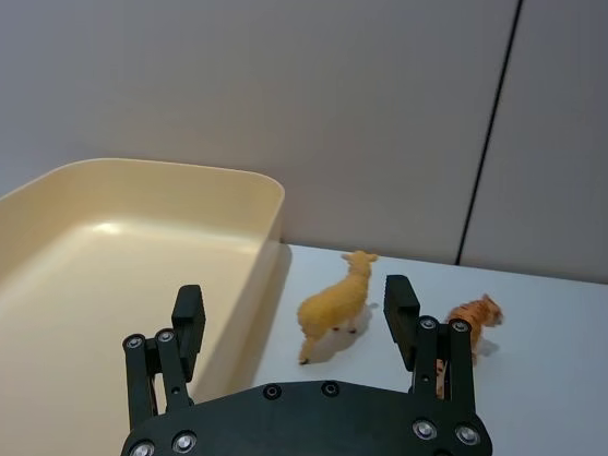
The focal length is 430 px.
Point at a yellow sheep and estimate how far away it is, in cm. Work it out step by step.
Location: (334, 306)
Edges: (300, 350), (371, 267)
Span in the image = sqrt((371 - 300)^2 + (350 - 267)^2) = 109 px
Actual span: about 8.7 cm
Distance = focal length * actual span / span in the image = 430 * 8.7 / 109 = 34.3 cm
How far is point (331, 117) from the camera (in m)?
0.417
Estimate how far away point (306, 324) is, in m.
0.307
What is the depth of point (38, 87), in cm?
45.2
